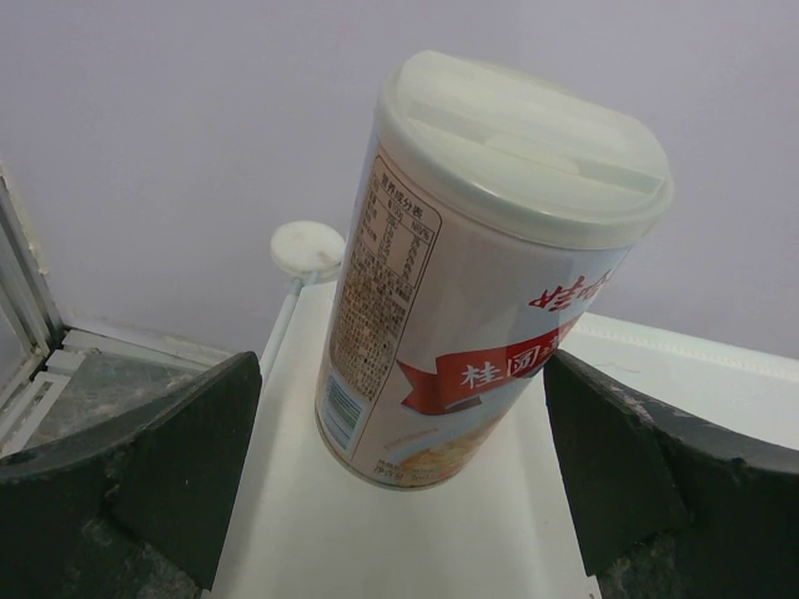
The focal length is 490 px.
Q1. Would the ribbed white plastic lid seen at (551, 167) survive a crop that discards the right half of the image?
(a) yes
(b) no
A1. b

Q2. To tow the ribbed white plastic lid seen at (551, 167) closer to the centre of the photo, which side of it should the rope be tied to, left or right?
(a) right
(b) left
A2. b

